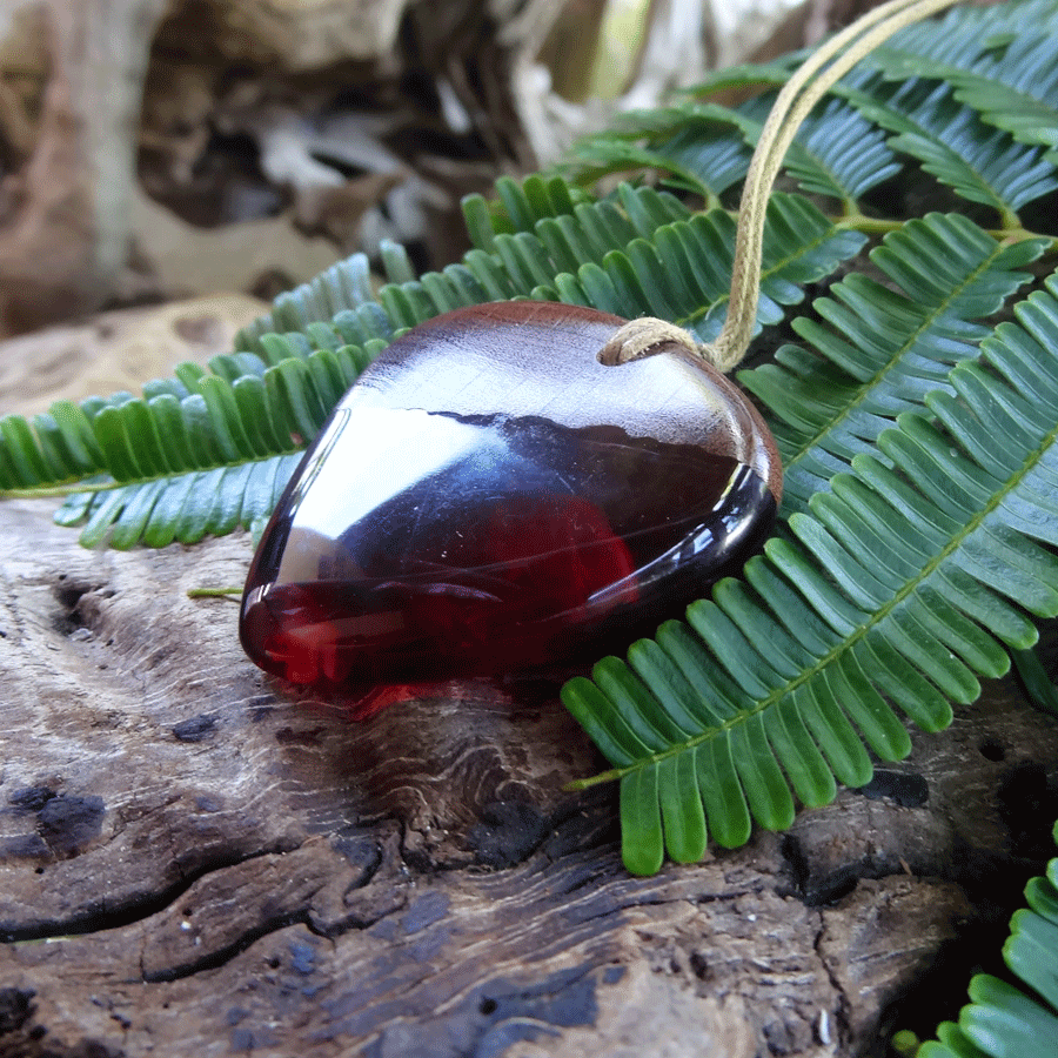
Report the depth value at the red resin pendant at (508,503).
A. 486 millimetres
B. 103 millimetres
C. 224 millimetres
D. 48 millimetres
Answer:
B.
